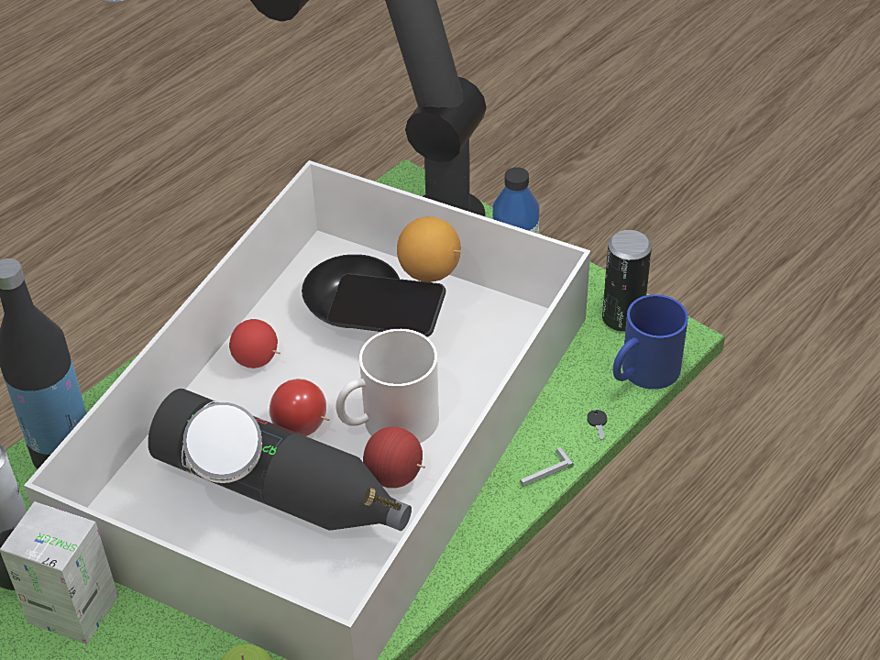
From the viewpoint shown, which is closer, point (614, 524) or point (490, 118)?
point (614, 524)

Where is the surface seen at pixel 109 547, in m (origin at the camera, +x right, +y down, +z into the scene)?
(-0.353, 0.233, 1.606)

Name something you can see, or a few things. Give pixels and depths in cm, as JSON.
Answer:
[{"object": "can", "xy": [222, 442], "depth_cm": 163.4}, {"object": "bolt", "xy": [379, 500], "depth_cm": 163.0}]

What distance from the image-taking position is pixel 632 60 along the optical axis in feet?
11.111

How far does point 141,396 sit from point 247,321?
6.67 inches

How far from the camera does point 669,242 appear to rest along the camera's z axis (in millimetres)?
2965

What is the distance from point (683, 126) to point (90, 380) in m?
1.360

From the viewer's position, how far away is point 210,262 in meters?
2.951

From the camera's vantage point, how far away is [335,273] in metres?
1.963

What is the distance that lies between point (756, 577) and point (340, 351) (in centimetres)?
90.1

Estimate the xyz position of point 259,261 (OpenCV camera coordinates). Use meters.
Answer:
(-0.231, -0.087, 1.923)

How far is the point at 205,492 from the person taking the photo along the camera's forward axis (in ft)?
5.703

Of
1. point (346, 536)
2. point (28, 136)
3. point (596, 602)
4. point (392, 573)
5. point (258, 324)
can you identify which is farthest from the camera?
point (28, 136)

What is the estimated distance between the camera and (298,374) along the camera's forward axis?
73.40 inches

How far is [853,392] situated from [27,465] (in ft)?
5.008

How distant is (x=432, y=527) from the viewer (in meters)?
1.610

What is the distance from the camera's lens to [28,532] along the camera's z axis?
153.9 cm

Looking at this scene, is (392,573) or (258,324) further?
(258,324)
